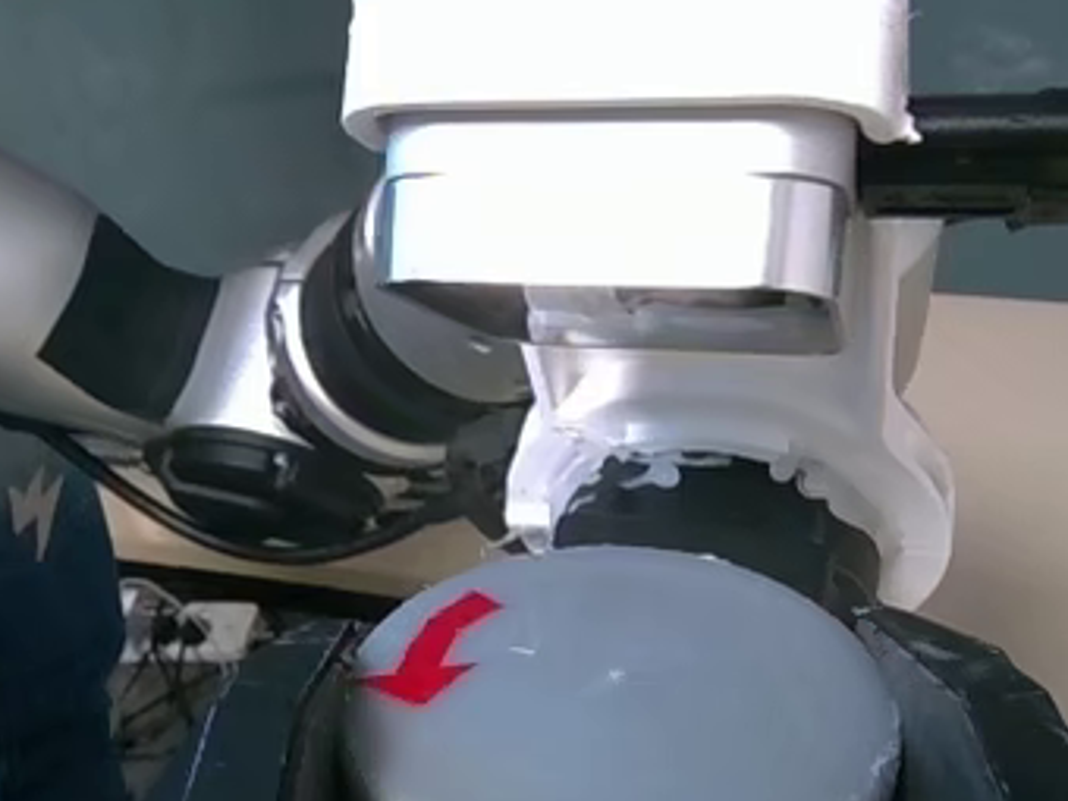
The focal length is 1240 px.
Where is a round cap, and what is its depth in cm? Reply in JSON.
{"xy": [626, 752], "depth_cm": 10.5}
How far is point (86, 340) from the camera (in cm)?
35.3
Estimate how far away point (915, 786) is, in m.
0.106
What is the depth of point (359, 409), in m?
0.347
